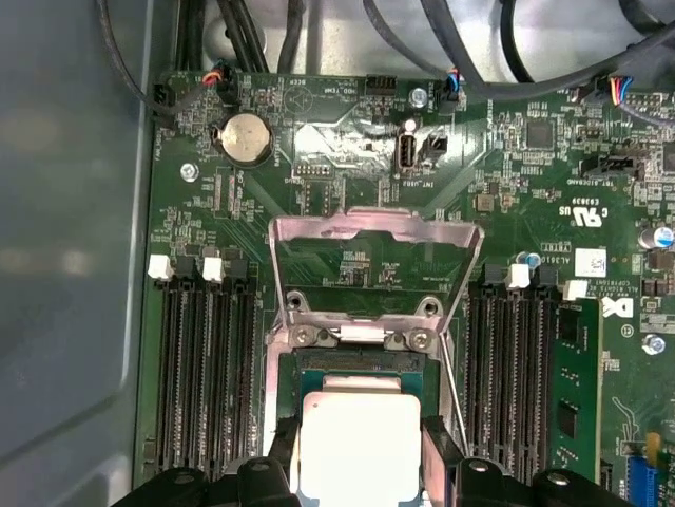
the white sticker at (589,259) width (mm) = 13
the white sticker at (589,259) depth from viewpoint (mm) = 173
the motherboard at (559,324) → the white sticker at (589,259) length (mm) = 33
